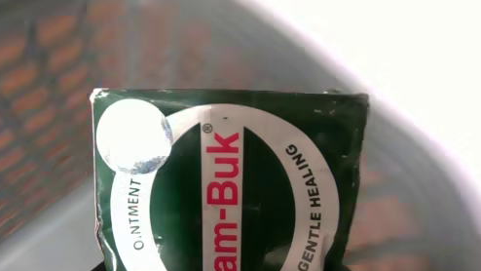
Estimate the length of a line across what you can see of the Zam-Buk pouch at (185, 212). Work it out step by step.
True span ≈ 6.3 cm
Opposite edges: (96, 211), (351, 214)
Apparent span = √((351 − 96)² + (214 − 211)²) = 255 px
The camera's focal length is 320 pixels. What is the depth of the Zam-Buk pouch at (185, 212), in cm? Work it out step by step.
Depth = focal length × true span ÷ apparent span = 320 × 6.3 ÷ 255 = 7.9 cm
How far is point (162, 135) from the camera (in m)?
0.076
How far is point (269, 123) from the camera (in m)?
0.076
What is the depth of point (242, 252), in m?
0.077
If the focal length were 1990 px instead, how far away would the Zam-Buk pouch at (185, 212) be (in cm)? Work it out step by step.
Depth = focal length × true span ÷ apparent span = 1990 × 6.3 ÷ 255 = 49.2 cm
